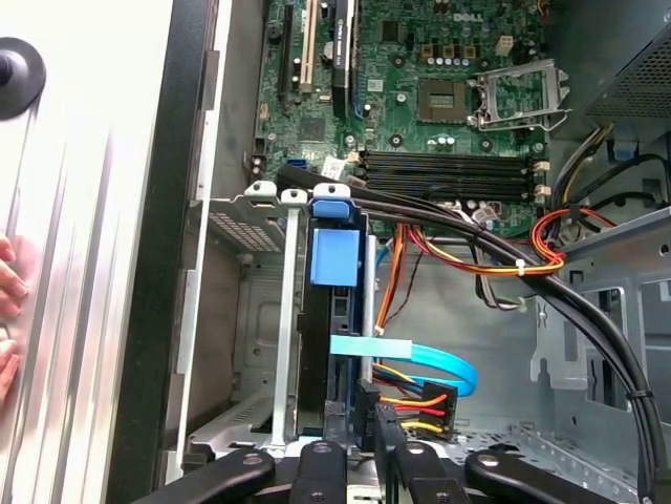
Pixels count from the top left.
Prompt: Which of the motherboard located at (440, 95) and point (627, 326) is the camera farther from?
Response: The motherboard located at (440, 95).

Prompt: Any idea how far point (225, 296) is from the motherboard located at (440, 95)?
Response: 10in.

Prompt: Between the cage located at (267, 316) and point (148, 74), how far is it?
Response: 10in.

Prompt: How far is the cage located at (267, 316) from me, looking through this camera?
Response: 14in.

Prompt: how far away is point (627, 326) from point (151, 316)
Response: 10in.

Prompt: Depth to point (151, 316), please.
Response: 7in.

